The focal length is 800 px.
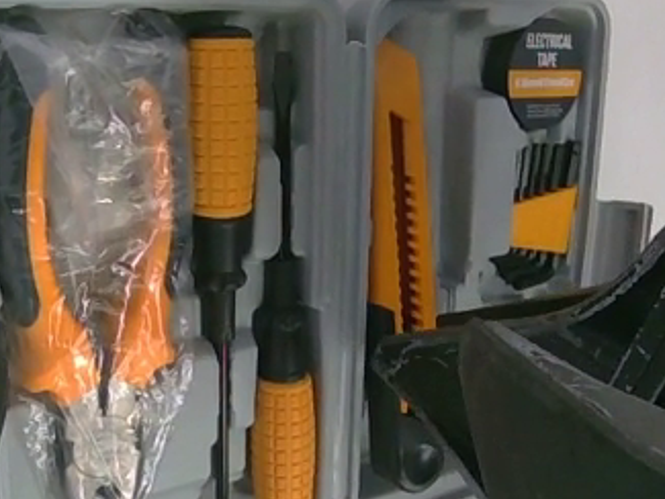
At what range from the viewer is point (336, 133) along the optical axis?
0.260 meters

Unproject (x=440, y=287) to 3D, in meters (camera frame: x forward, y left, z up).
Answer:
(0.320, -0.042, -0.013)

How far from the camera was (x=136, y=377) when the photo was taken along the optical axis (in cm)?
23.2

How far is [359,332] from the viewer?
0.283 metres

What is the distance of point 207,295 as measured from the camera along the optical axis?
0.820 feet

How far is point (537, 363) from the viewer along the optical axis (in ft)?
0.386

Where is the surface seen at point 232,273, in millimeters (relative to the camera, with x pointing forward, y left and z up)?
(249, 33, -6)

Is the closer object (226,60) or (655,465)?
(655,465)

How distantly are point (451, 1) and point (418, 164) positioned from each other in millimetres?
58

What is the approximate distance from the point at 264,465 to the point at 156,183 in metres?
0.113

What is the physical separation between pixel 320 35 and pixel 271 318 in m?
0.094

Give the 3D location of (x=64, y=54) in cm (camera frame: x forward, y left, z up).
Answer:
(20.2, 7.2, 5.4)

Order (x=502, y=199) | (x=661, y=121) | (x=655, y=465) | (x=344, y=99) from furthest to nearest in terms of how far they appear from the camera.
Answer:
1. (x=661, y=121)
2. (x=502, y=199)
3. (x=344, y=99)
4. (x=655, y=465)

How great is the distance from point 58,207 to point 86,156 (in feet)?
0.053

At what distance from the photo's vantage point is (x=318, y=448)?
0.941 ft

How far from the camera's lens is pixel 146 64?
0.710 feet

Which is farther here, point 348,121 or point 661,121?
point 661,121

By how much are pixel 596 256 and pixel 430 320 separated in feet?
0.332

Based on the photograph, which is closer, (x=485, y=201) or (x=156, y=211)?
(x=156, y=211)

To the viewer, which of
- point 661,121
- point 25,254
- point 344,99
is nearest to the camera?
point 25,254

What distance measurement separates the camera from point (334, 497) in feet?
0.977

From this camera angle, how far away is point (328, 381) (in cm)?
28.0
